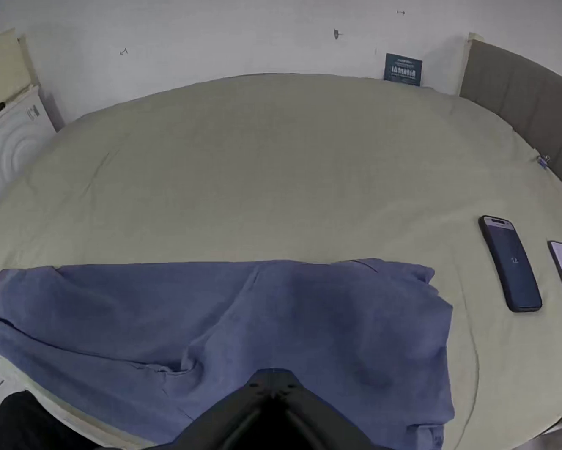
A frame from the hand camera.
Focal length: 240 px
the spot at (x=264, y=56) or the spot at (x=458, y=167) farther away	The spot at (x=264, y=56)
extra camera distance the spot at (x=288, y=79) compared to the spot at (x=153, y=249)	0.553 m
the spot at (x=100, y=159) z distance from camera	0.466 m
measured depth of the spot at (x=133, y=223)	0.302 m
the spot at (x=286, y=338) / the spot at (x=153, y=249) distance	0.201 m
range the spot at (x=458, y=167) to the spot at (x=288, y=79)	0.699 m
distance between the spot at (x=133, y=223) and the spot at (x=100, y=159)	0.324 m
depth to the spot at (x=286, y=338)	0.163 m
